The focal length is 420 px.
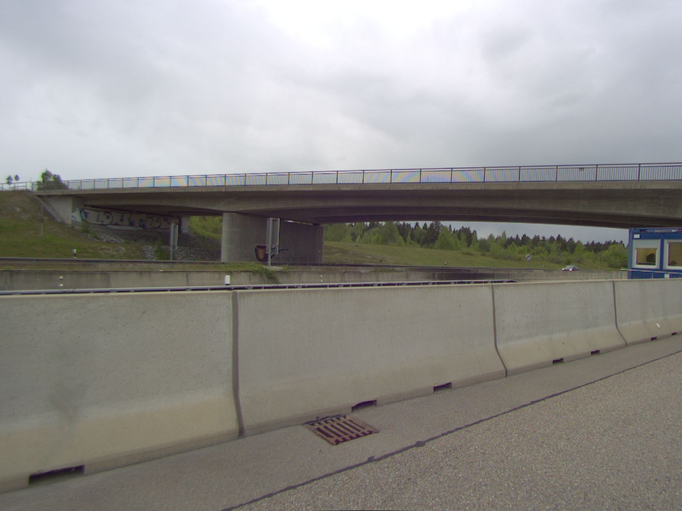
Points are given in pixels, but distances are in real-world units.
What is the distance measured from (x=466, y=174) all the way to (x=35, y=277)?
26.9 m

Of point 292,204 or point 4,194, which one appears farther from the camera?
point 4,194

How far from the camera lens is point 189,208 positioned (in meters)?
54.3

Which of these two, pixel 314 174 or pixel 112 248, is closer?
pixel 314 174

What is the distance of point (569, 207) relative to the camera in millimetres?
30232

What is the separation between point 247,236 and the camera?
45270mm

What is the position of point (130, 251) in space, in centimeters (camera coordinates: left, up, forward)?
(2216, 42, 4586)

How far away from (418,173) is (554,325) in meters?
28.4

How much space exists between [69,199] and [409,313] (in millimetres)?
61646

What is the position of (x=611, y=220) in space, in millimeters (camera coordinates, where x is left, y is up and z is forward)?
(-22404, 2802, 33409)

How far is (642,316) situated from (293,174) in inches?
1325

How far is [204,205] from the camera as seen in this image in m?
46.2

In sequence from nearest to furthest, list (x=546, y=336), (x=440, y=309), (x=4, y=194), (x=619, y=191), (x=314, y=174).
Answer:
1. (x=440, y=309)
2. (x=546, y=336)
3. (x=619, y=191)
4. (x=314, y=174)
5. (x=4, y=194)

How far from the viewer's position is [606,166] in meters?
27.6

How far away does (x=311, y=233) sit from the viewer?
50881 millimetres

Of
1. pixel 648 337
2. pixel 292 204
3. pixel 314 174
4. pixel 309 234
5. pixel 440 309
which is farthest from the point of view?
pixel 309 234

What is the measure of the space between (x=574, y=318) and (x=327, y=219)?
147 ft

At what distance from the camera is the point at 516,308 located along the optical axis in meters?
5.78

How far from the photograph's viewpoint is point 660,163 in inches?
1035

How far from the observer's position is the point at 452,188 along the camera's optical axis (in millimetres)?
32076

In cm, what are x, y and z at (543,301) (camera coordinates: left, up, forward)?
(-307, -67, 616)

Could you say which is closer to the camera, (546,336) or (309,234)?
(546,336)

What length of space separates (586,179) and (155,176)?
41.6m
